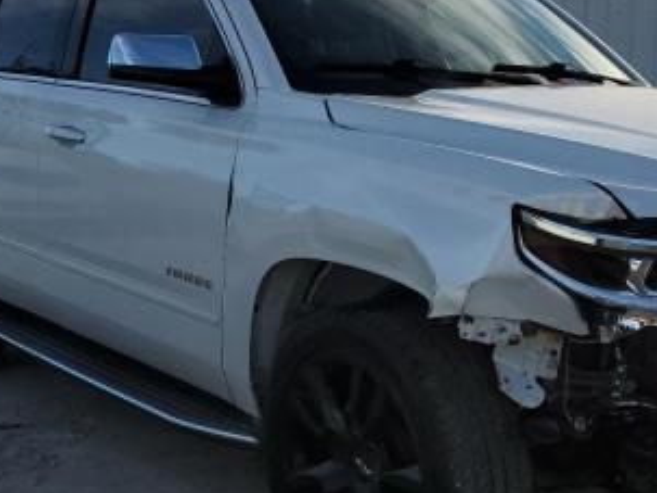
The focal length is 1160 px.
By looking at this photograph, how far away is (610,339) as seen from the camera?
253 cm

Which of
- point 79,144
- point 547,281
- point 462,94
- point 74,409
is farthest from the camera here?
point 74,409

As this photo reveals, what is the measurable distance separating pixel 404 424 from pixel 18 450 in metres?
2.25

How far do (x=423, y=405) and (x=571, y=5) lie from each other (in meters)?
8.59

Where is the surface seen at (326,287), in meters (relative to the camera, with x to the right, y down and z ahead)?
(0.00, 0.12, 3.42)

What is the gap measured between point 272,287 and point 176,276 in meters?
0.45

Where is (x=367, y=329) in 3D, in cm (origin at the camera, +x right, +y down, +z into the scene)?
(10, 21, 295)

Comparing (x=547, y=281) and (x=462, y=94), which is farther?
(x=462, y=94)

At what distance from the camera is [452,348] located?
2855mm

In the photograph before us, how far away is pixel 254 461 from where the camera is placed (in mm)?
4495

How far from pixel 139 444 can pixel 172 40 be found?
1866 millimetres

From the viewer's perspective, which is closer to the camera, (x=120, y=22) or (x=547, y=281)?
(x=547, y=281)

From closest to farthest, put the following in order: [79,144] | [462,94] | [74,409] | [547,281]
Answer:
1. [547,281]
2. [462,94]
3. [79,144]
4. [74,409]

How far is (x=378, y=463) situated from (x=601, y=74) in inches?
73.3

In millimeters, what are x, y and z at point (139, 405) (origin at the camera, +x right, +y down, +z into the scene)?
(-615, 519, 3849)

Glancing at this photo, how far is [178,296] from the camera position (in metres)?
3.78

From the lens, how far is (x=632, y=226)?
2526 mm

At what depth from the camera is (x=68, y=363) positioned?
4.37m

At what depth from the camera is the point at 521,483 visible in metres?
2.79

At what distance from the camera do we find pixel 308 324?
3.17 metres

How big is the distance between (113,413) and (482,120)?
267 centimetres

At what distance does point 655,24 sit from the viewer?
9987mm

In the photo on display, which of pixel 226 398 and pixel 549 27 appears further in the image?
pixel 549 27
